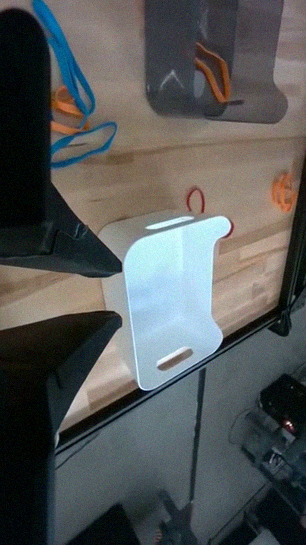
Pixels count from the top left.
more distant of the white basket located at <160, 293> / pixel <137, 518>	pixel <137, 518>
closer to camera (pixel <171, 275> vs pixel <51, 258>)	pixel <51, 258>
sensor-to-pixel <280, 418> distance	2959 mm
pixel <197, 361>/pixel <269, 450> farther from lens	pixel <269, 450>
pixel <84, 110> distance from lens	250 mm
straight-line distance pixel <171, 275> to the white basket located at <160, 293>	30 mm
